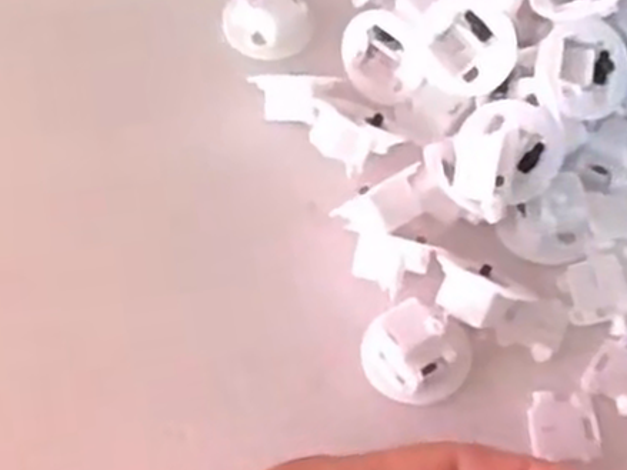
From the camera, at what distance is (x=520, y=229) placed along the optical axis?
358 millimetres

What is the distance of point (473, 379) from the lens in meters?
0.341

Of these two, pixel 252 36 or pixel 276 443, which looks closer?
pixel 276 443

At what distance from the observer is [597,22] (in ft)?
1.170

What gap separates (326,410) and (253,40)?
14.2 cm

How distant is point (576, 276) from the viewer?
35.2 cm

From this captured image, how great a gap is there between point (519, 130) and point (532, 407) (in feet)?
0.285

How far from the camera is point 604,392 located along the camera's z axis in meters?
0.337

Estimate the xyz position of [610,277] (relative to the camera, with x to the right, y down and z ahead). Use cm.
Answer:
(9.4, 1.4, 35.1)

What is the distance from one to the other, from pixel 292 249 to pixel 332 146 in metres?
0.037

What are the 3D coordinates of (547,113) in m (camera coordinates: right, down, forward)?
(0.075, -0.039, 0.354)

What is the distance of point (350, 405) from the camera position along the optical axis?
1.106 ft

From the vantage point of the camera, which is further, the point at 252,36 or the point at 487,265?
the point at 252,36

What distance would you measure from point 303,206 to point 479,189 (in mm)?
64

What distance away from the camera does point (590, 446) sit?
0.327 m

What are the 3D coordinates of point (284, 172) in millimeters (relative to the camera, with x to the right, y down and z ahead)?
(-10, -21, 375)

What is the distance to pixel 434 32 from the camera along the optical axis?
36.7cm

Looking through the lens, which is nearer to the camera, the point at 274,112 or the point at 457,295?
the point at 457,295

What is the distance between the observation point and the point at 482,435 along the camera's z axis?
33.1cm

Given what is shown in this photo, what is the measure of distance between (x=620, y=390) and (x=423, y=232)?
7.8cm
